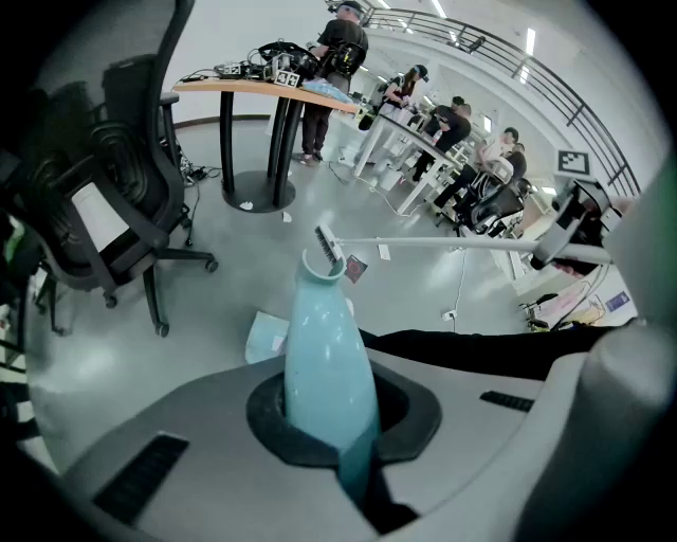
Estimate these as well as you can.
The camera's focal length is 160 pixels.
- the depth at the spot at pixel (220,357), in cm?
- 53.3 cm
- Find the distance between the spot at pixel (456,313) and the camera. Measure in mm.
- 1180 mm
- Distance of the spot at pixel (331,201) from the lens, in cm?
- 132.8 cm
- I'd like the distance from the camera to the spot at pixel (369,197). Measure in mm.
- 1622 mm
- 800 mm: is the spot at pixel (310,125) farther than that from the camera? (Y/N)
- Y
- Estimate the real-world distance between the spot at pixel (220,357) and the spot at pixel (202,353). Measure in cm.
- 8.3 cm
